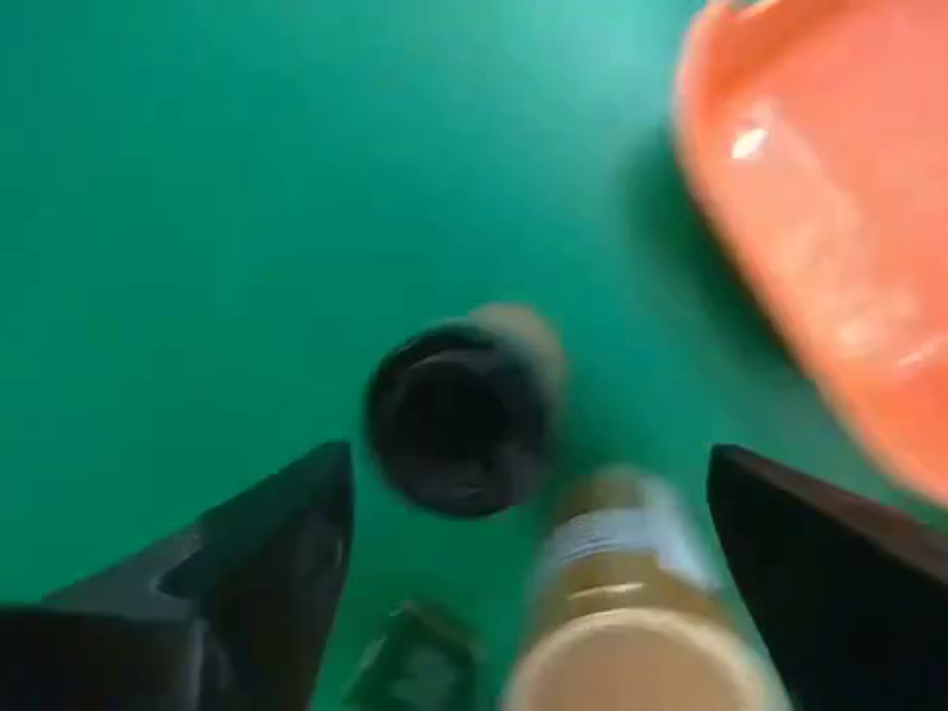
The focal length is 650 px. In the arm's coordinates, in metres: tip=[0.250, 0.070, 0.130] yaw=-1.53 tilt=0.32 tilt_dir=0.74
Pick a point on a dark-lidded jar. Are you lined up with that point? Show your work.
Dark-lidded jar: pixel (459, 413)
Spot straight below the gripper: (552, 433)
Error right in the image ≈ -0.020 m
Error up in the image ≈ 0.004 m
Image right, in the arm's axes = (cos(yaw), sin(yaw)) = (cos(-1.53), sin(-1.53)) = (0.041, -0.999)
Image up, in the arm's axes = (-sin(yaw), cos(yaw)) = (0.999, 0.041)
Move = error right × image right + error up × image up = -0.020 × (0.041, -0.999) + 0.004 × (0.999, 0.041) = (0.003, 0.020) m
New position = tip + move = (0.250, 0.070) + (0.003, 0.020) = (0.253, 0.090) m
Distance to move = √(0.003² + 0.020²) = 0.02022 m
Lined up (within 0.02 m)? 0.02022 ≥ 0.02, so no
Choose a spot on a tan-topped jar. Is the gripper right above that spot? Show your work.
Tan-topped jar: pixel (629, 613)
Spot straight below the gripper: (552, 433)
Error right in the image ≈ 0.016 m
Error up in the image ≈ -0.039 m
Image right, in the arm's axes = (cos(yaw), sin(yaw)) = (cos(-1.53), sin(-1.53)) = (0.041, -0.999)
Image up, in the arm's axes = (-sin(yaw), cos(yaw)) = (0.999, 0.041)
Move = error right × image right + error up × image up = 0.016 × (0.041, -0.999) + (-0.039) × (0.999, 0.041) = (-0.038, -0.018) m
New position = tip + move = (0.250, 0.070) + (-0.038, -0.018) = (0.212, 0.052) m
Distance to move = √((-0.038)² + (-0.018)²) = 0.042 m
Lined up (within 0.02 m)? 0.042 ≥ 0.02, so no
